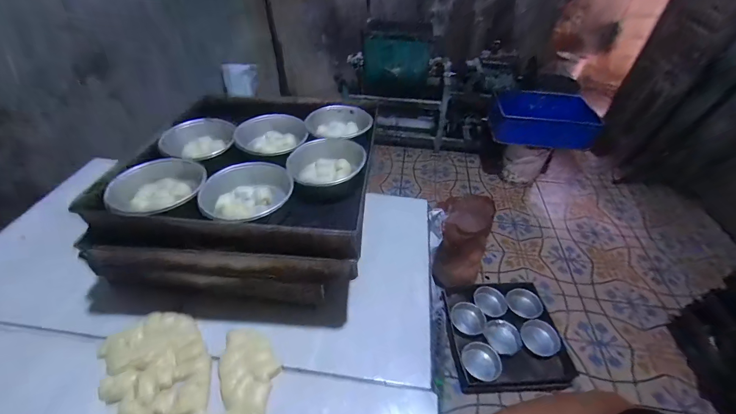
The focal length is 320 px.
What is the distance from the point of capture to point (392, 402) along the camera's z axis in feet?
1.763

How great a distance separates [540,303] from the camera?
5.266ft

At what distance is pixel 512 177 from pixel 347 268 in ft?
6.908

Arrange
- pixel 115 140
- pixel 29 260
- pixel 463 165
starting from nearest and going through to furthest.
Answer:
pixel 29 260 → pixel 115 140 → pixel 463 165

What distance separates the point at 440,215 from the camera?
1.256 metres

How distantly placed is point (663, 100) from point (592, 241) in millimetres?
999

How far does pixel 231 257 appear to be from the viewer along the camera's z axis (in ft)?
1.821

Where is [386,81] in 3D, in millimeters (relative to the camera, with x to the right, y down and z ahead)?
(147, -982, 2501)

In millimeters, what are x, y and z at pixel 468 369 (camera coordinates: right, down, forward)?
(435, 705, 1388)

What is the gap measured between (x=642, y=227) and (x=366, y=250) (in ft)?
7.808

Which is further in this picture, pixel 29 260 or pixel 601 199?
pixel 601 199

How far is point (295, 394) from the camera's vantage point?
53.5 centimetres

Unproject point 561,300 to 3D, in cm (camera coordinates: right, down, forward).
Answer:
(103.8, 50.0, 171.2)

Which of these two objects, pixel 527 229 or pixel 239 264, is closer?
pixel 239 264

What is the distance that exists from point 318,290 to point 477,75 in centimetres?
222.6

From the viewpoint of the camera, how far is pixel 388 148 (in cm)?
272.0

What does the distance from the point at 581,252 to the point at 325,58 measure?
2.248 m

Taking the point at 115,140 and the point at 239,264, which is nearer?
the point at 239,264

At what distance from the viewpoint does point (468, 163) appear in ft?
8.256

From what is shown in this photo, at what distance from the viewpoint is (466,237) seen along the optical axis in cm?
158.9

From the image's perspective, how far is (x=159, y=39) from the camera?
1633 mm

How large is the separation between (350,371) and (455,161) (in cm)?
223.3

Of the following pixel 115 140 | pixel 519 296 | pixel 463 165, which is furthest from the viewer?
pixel 463 165
